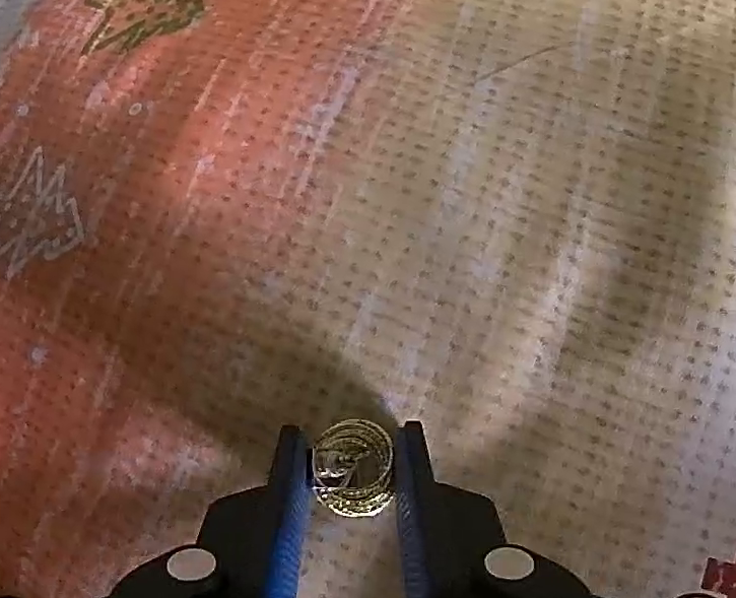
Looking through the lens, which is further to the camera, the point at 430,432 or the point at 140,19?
the point at 140,19

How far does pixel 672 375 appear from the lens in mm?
118

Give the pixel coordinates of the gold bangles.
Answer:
[351, 471]

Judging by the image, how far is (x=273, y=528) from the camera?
8.9 centimetres

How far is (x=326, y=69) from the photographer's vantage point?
14.6cm

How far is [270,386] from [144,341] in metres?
0.032

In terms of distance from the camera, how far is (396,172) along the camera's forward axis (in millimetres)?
138

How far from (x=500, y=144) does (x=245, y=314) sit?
0.224ft

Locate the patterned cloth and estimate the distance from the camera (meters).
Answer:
(565, 40), 0.141 meters

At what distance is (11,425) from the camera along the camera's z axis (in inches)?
5.27

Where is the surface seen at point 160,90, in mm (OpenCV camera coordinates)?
(-55, -55, 152)

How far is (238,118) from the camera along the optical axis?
14.6cm

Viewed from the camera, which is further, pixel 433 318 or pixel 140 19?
pixel 140 19

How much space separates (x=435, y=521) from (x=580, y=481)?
4.1 centimetres

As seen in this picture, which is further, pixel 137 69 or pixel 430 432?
pixel 137 69

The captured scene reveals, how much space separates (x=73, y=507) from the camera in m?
0.126

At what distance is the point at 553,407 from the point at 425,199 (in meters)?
0.052

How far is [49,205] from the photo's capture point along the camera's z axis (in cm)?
14.8

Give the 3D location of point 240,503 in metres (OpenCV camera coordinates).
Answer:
(-0.020, 0.033, 0.095)
